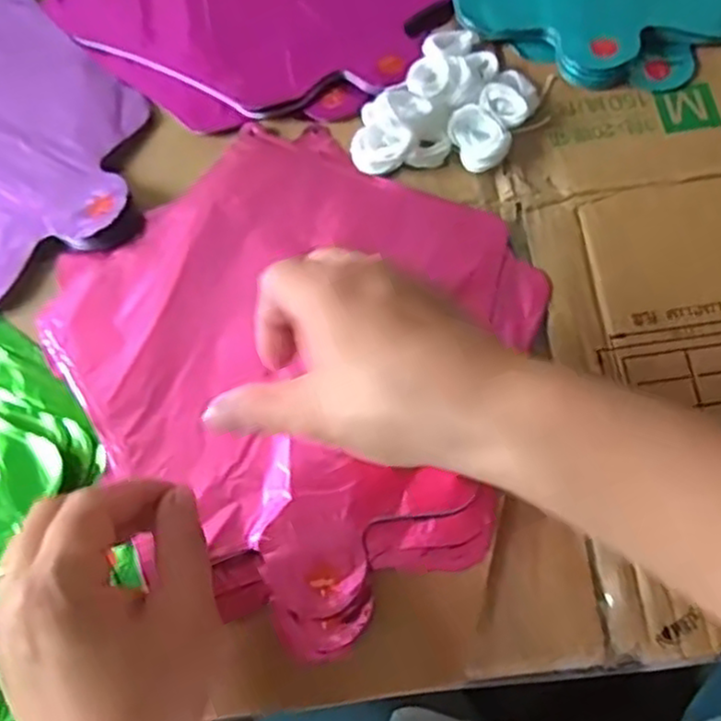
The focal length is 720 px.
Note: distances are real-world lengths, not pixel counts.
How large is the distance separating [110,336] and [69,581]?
171 mm

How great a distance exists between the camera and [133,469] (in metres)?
0.359

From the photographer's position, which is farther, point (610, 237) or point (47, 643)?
point (610, 237)

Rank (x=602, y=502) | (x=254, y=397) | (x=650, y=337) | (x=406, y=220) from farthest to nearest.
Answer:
(x=406, y=220) → (x=650, y=337) → (x=254, y=397) → (x=602, y=502)

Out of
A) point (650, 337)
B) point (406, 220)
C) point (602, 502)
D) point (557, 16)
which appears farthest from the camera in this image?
point (557, 16)

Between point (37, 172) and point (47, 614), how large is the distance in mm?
289

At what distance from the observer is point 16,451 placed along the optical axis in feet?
1.212

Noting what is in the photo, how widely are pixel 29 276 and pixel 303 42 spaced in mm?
212

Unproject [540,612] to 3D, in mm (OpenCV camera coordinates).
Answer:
(84, 118, 316)

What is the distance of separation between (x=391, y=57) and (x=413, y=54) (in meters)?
0.016

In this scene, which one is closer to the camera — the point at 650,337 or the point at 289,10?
the point at 650,337

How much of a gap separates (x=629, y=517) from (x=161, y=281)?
27.8 centimetres

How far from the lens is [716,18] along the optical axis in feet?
1.477

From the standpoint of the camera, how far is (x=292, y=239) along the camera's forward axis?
40.5 centimetres

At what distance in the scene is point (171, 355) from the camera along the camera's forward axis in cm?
38.5

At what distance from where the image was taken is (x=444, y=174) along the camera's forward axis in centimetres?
42.1

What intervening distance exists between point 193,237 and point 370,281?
17.8 cm

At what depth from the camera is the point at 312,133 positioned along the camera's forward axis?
1.457 feet

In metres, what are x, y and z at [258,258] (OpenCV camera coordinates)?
(-0.053, -0.052, 0.402)

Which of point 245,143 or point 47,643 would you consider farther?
point 245,143

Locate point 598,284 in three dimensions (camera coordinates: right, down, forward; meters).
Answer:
(0.127, -0.038, 0.378)

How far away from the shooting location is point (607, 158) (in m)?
0.408

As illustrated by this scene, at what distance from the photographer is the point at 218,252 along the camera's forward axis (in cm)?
40.7
